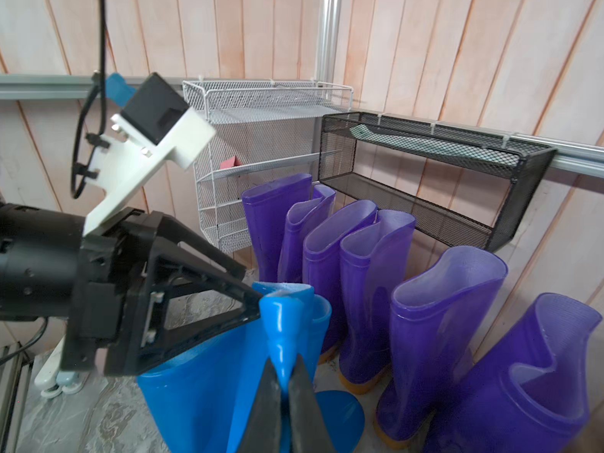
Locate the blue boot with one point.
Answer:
[282,326]

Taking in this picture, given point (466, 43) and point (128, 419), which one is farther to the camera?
point (466, 43)

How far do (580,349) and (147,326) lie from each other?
0.34 m

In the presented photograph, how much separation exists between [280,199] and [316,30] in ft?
1.39

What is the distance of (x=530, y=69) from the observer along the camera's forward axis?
0.40m

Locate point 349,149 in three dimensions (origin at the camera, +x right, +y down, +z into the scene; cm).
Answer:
(10.9, -17.0, 61.5)

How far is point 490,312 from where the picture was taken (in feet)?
1.68

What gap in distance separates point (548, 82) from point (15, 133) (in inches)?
31.31

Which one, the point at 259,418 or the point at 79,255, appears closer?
the point at 259,418

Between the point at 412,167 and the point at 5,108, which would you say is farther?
the point at 412,167

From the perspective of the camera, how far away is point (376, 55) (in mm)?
572

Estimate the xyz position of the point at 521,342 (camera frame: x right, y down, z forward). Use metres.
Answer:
(0.205, 0.101, 0.258)

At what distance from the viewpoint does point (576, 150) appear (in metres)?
0.35

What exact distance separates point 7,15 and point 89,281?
18.42 inches

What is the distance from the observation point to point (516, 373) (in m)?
0.20

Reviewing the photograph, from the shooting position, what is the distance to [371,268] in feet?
1.07

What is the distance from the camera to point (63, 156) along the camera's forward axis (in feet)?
1.35

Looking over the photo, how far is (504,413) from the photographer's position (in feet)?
0.69
